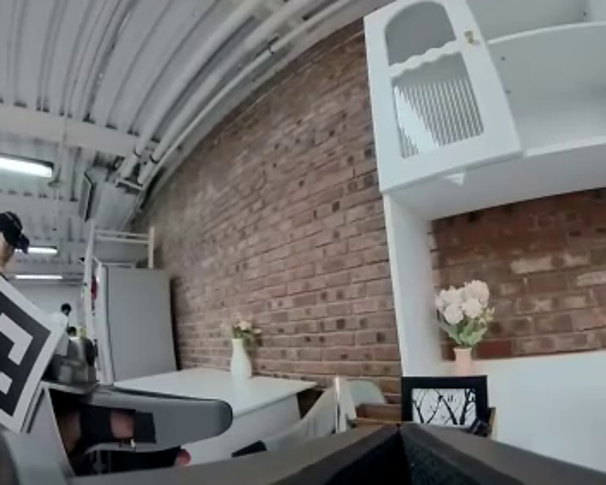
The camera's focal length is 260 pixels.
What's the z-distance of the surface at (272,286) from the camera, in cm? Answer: Estimated at 129.9 cm.
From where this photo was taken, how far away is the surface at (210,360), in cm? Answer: 172.0 cm, roughly.
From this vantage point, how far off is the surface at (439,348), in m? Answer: It's 0.612 m away.
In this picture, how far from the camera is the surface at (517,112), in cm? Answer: It's roughly 56.7 cm from the lens.
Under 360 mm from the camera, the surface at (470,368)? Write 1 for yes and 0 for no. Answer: 0
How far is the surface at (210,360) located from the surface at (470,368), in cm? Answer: Somewhere around 168.8 cm.
